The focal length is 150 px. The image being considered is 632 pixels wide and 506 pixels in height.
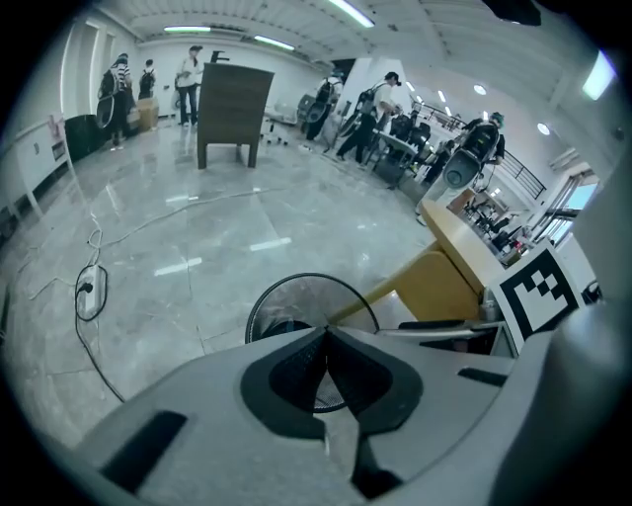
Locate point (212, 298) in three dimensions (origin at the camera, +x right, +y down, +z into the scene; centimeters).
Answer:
(-35.4, 14.8, 41.4)

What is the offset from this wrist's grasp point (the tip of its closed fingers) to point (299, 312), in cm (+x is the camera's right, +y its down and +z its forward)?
(-8.4, 15.2, 38.4)

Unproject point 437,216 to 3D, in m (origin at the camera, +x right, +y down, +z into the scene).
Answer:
(0.236, -0.074, 0.256)

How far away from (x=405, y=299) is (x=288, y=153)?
80.65 inches

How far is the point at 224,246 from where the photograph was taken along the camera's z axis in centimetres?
55.3

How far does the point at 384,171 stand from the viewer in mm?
2682

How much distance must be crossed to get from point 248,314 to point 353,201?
1210 millimetres

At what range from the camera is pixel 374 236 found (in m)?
1.02

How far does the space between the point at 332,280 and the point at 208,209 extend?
74.7cm

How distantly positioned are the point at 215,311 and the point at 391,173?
10.769 ft

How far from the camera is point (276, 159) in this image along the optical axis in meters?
1.40

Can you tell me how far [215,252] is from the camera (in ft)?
1.71

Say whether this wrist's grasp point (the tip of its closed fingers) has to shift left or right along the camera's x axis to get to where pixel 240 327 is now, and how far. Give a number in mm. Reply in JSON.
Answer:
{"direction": "left", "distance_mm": 255}

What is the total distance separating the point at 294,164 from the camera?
1449 mm

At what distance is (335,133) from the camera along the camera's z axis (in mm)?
3121

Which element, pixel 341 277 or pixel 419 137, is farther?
pixel 419 137

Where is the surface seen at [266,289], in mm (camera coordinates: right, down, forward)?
(-198, 128, 509)

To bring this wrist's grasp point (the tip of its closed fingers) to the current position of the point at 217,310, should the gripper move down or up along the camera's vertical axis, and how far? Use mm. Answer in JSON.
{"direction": "down", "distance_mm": 127}

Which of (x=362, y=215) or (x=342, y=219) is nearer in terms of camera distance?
(x=342, y=219)

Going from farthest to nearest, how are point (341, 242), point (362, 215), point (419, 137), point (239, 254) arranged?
1. point (419, 137)
2. point (362, 215)
3. point (341, 242)
4. point (239, 254)

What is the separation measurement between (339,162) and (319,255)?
2156 mm

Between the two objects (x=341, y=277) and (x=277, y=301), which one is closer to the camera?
(x=277, y=301)

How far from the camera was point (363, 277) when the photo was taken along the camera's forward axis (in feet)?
2.35

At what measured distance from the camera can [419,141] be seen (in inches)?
92.13

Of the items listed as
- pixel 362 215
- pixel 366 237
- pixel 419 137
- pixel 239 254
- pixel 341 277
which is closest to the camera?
pixel 239 254

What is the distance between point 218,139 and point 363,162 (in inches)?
107.39

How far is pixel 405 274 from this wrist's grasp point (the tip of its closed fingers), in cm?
19.3
